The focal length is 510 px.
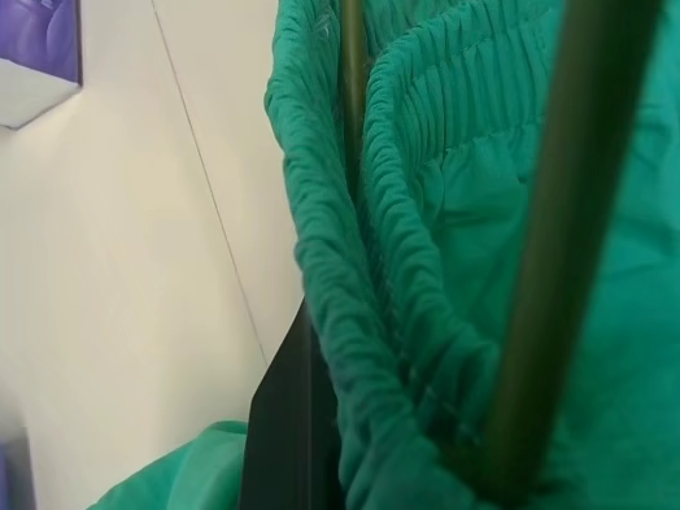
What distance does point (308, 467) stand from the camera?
0.201ft

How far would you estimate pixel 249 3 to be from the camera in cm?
23.1

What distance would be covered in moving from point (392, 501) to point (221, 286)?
18.0 cm

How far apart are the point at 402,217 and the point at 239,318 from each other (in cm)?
16.1

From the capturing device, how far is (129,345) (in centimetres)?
27.1

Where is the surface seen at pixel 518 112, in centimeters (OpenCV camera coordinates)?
(3.9, -3.2, 11.4)

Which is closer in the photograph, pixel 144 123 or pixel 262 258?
pixel 262 258

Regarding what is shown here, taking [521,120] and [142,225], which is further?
[142,225]

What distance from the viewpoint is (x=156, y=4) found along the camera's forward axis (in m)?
0.277

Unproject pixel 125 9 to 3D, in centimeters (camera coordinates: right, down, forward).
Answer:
(-12.8, -14.7, 29.6)

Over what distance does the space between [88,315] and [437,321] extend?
281mm

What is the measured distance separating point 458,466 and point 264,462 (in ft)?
0.088

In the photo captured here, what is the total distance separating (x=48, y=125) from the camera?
347 mm

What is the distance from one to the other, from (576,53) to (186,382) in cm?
22.5

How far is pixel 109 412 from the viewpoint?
0.916ft

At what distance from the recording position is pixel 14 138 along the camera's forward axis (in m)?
0.377

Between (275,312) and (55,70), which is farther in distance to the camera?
(55,70)

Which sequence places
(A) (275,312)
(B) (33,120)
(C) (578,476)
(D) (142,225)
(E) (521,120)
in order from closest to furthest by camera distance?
(C) (578,476), (E) (521,120), (A) (275,312), (D) (142,225), (B) (33,120)

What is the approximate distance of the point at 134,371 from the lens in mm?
267

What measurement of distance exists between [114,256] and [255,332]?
119 millimetres

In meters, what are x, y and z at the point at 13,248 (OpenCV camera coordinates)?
(-0.240, -0.005, 0.365)

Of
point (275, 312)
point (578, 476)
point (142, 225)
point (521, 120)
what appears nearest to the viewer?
point (578, 476)

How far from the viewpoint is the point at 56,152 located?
336mm
